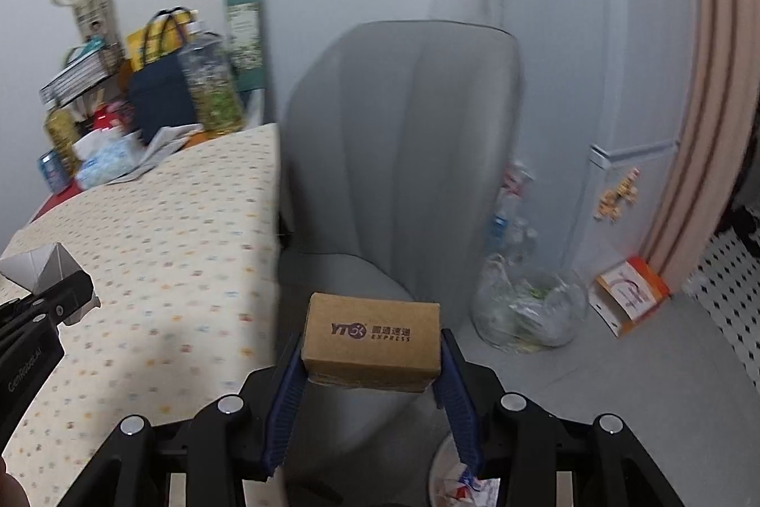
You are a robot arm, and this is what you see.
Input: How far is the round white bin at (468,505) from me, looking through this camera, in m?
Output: about 0.528 m
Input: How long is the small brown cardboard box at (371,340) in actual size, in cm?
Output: about 4.5 cm
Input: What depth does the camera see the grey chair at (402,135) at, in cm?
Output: about 52.9 cm
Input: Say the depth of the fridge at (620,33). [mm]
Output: about 466 mm
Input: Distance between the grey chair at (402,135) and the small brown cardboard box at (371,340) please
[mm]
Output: about 475 mm
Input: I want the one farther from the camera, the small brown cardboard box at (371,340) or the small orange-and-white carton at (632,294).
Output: the small orange-and-white carton
